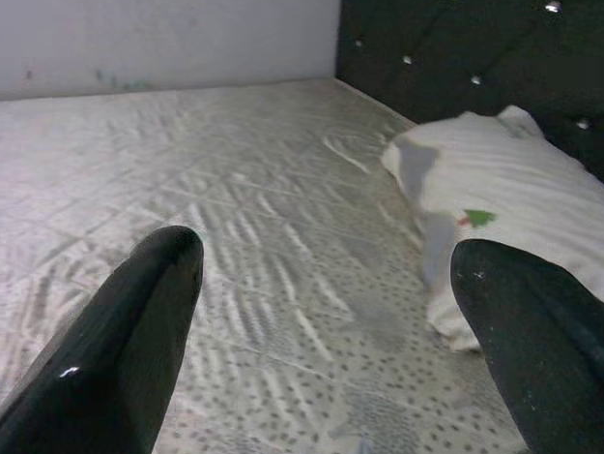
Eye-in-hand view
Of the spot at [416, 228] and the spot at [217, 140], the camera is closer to the spot at [416, 228].
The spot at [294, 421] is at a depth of 413 millimetres.
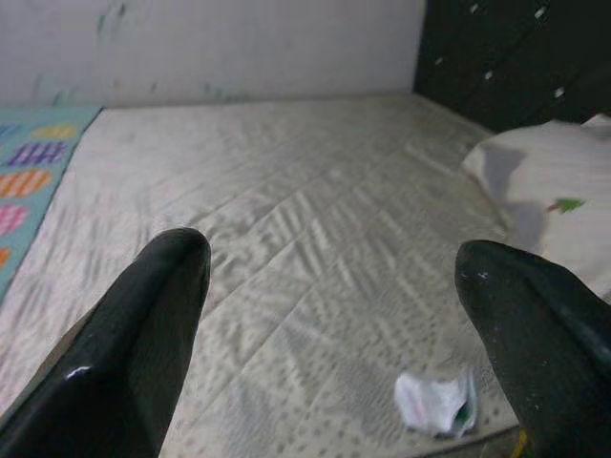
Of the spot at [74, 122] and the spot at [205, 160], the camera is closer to the spot at [205, 160].
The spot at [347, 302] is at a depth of 568 millimetres.
